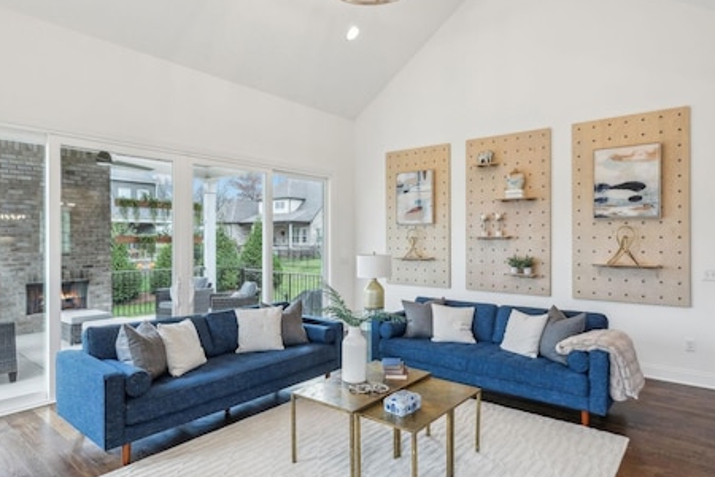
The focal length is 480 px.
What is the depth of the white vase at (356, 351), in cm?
321.5
